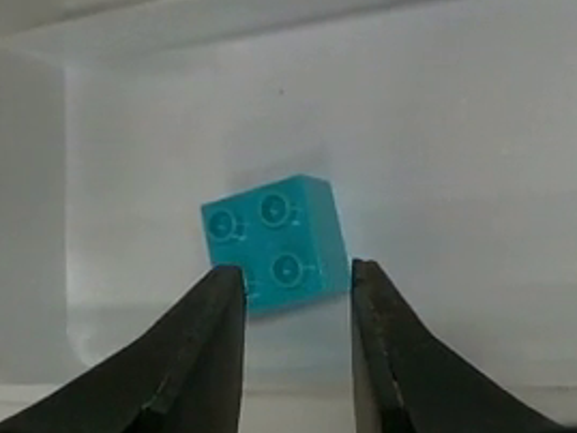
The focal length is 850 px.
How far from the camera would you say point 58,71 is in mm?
277

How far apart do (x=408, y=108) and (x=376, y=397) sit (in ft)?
0.48

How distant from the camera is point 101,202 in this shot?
27.1 centimetres

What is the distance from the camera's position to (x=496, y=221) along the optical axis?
0.21 meters

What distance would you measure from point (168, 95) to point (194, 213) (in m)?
0.04

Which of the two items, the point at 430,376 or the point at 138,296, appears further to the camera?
the point at 138,296

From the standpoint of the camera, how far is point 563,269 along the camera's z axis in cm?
20.7

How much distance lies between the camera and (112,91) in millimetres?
272

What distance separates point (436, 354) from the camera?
0.10m

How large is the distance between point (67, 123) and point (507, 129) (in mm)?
143

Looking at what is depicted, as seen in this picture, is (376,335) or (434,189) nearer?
(376,335)

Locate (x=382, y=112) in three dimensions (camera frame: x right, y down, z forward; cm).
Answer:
(2.6, -2.9, 23.1)

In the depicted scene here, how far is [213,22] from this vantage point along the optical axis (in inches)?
9.62

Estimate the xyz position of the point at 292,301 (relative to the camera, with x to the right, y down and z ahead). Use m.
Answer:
(0.001, 0.021, 0.216)

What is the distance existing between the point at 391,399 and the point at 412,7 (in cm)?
16.2

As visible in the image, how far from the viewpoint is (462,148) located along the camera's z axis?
22.0 cm

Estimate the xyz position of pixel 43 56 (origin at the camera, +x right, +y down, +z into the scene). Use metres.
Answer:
(-0.077, -0.051, 0.269)

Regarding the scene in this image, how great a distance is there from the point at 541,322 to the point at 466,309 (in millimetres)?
19

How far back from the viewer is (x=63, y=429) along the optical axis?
8.1 cm

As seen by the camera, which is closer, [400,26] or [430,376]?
[430,376]

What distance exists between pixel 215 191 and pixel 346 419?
7.5 cm

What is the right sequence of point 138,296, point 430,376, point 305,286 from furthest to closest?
point 138,296 → point 305,286 → point 430,376

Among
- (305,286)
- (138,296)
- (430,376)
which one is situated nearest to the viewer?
(430,376)
